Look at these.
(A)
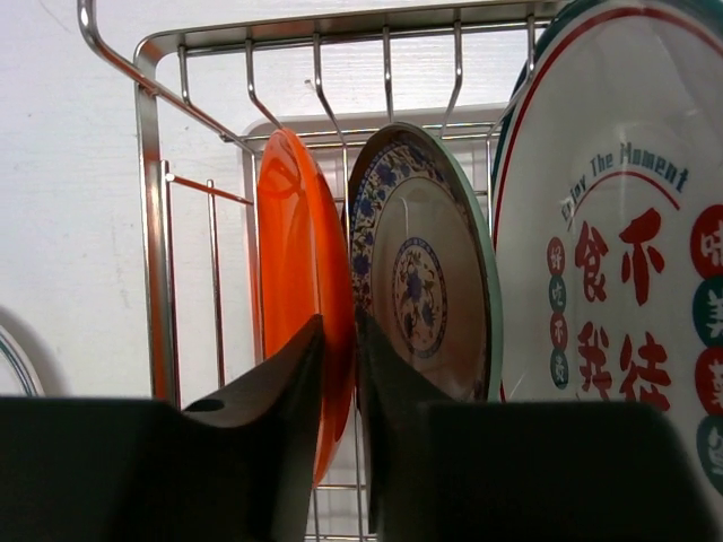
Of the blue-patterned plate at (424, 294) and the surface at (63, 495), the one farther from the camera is the blue-patterned plate at (424, 294).
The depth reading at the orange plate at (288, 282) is 18.5 centimeters.
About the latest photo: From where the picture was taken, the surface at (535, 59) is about 16.1 centimeters away.
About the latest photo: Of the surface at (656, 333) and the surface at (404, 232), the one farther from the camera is the surface at (404, 232).
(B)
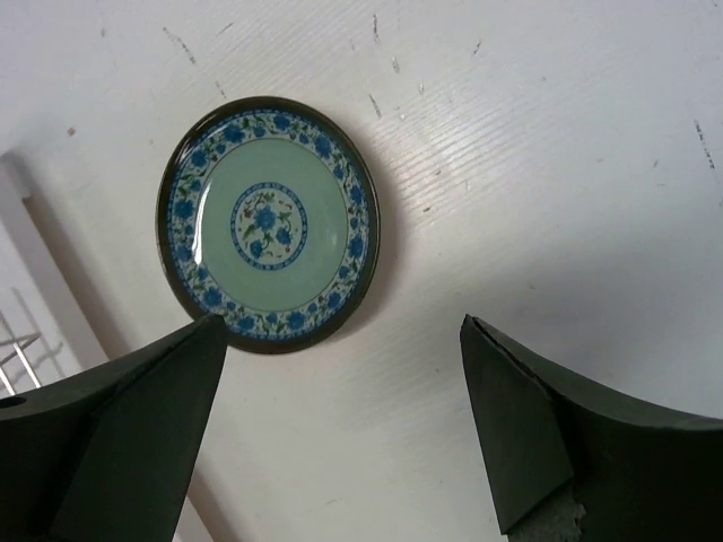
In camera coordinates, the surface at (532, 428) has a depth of 8.9 centimeters.
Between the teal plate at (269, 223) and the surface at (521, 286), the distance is 15.4 centimeters.
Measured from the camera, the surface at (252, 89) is 28.0 centimeters away.
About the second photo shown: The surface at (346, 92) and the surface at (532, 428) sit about 23.0 centimeters from each other.
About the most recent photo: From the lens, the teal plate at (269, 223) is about 27.2 centimeters away.
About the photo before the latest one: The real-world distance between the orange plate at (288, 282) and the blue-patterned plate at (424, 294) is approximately 5.8 centimeters.
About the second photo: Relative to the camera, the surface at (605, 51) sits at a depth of 22.5 centimeters.
